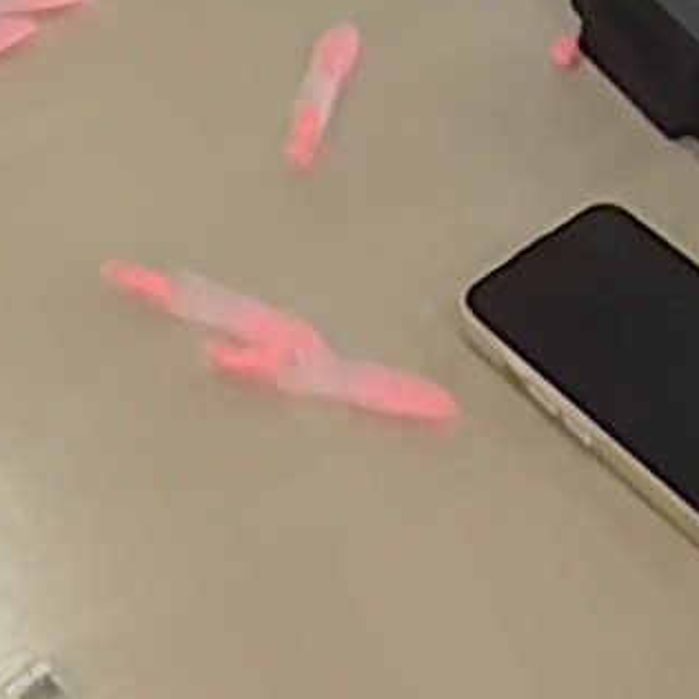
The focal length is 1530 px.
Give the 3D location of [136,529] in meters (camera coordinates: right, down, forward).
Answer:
(-0.060, 0.051, 0.437)

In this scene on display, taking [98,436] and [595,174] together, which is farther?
[595,174]

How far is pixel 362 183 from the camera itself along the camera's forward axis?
517 mm

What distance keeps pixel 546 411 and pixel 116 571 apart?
0.435ft

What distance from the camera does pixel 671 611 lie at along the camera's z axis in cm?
42.2

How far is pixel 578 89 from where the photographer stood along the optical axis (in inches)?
21.47

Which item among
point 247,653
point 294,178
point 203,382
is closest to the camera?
point 247,653

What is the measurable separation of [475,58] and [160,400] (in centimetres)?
18.5

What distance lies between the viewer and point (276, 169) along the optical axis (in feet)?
1.71

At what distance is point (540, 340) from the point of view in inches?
18.10

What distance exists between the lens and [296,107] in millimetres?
534

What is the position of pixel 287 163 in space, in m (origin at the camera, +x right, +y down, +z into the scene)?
(-0.021, -0.064, 0.521)

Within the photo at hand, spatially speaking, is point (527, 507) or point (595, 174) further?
point (595, 174)

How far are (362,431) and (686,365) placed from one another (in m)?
0.10

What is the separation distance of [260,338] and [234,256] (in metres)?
0.04

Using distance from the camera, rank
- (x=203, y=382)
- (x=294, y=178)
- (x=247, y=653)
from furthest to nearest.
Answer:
(x=294, y=178) > (x=203, y=382) > (x=247, y=653)

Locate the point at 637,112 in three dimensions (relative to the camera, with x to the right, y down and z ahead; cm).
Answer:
(10.1, -8.3, 53.4)

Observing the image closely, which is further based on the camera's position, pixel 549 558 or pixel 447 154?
pixel 447 154

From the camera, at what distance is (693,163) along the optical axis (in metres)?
0.52

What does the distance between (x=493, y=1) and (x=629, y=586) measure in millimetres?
246

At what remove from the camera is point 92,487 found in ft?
1.45

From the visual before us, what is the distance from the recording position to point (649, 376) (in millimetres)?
452
